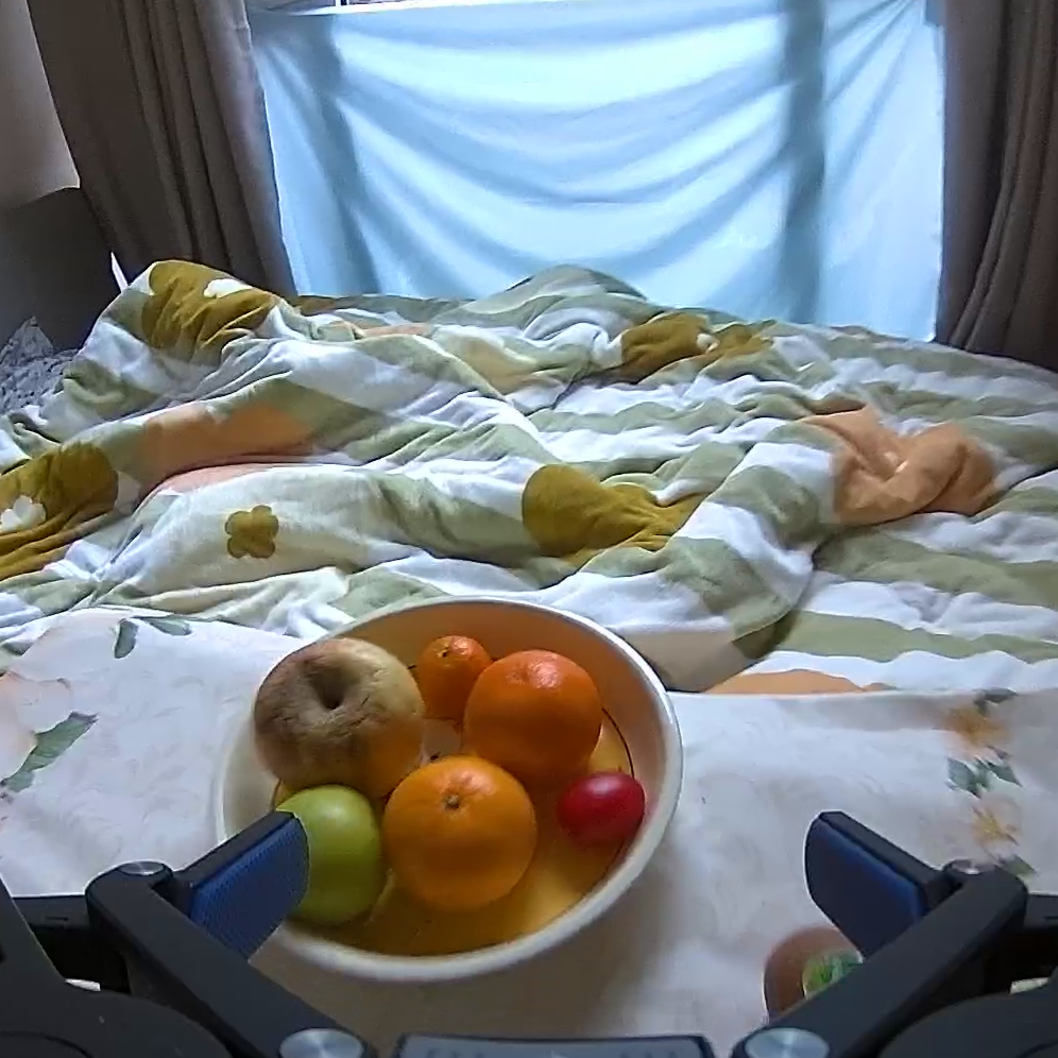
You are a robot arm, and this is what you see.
How far is the red tomato-like fruit from me, looking through this camera?
Options: 23.5 in | 2.8 in | 11.5 in | 5.6 in
Answer: 11.5 in
gripper aperture needed for the red tomato-like fruit?
Options: 0.8 in | 2.1 in | 3.4 in | 1.3 in
Answer: 1.3 in
dist the bowl at pixel [636, 701] to the red tomato-like fruit at pixel [601, 812]?
Options: 2.3 in | 4.0 in | 6.7 in | 11.2 in
Answer: 2.3 in
What's the z-distance of the bowl from the camera?
Options: 6.1 in | 13.2 in | 19.4 in | 9.0 in
Answer: 13.2 in
